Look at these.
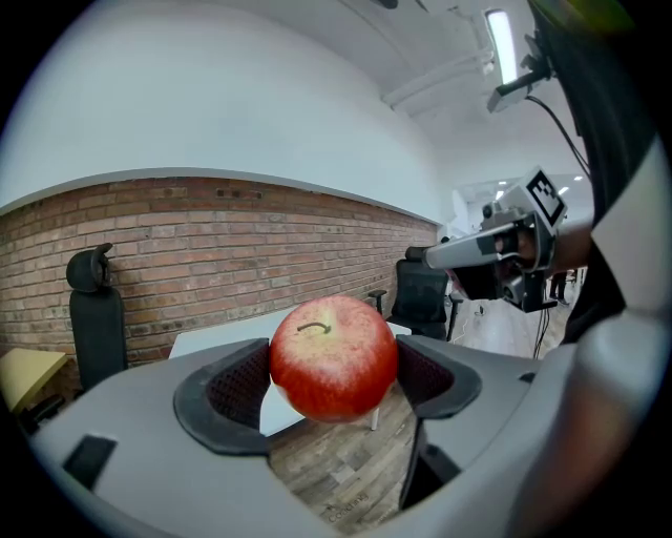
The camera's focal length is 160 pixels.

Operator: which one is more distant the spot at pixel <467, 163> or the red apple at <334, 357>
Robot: spot at pixel <467, 163>
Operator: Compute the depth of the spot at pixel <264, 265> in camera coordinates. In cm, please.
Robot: 75.9
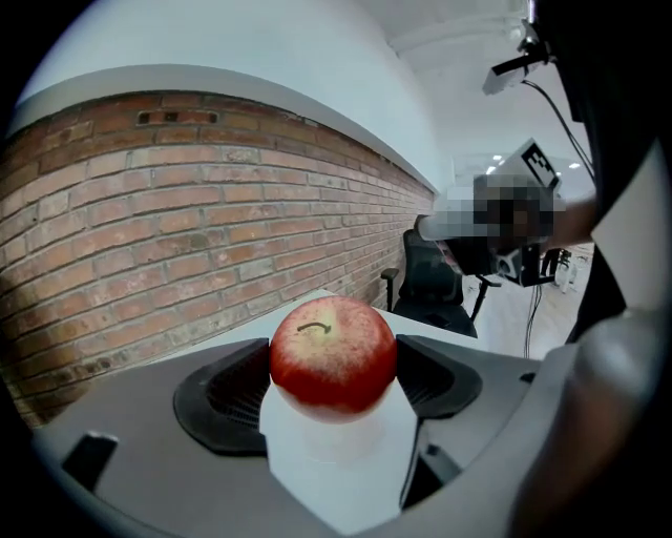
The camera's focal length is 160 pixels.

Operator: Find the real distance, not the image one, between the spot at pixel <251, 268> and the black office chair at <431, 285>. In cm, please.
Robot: 114.4
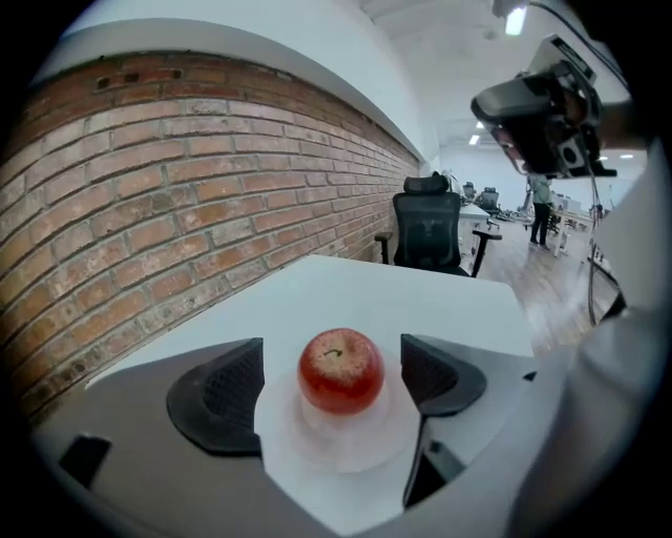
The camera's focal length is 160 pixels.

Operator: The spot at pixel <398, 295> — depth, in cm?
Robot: 29.7
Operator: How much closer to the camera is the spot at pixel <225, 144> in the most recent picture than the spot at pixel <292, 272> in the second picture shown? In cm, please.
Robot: 25.9
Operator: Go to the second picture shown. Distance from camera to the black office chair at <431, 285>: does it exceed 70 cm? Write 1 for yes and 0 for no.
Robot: 1
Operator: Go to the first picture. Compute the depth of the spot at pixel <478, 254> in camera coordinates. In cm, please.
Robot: 12.2
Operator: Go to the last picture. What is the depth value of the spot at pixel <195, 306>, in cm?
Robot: 30.1
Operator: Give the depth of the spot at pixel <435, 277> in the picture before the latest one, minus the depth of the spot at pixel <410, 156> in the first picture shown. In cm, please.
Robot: -41.8
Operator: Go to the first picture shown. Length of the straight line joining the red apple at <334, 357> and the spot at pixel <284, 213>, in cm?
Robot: 86.6
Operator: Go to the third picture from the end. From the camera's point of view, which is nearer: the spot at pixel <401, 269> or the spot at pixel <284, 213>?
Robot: spot at pixel <284, 213>
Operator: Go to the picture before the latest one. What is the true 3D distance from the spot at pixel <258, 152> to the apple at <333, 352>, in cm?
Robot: 55.5
